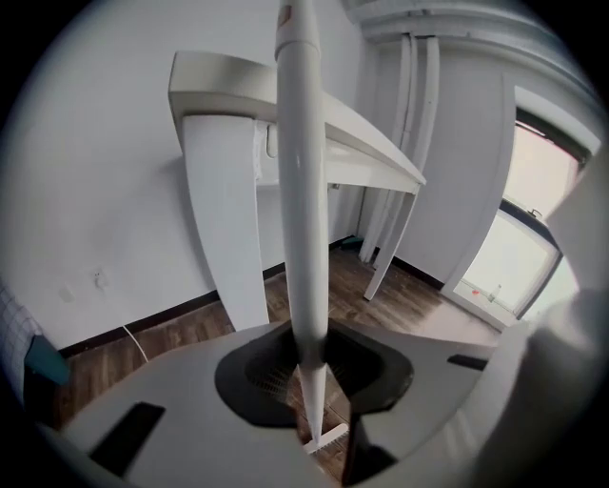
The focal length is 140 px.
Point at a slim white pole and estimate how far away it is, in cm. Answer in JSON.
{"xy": [301, 130], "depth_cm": 4.8}
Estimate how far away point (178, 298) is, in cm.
56.7
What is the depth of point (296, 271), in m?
0.06
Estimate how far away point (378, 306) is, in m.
0.83
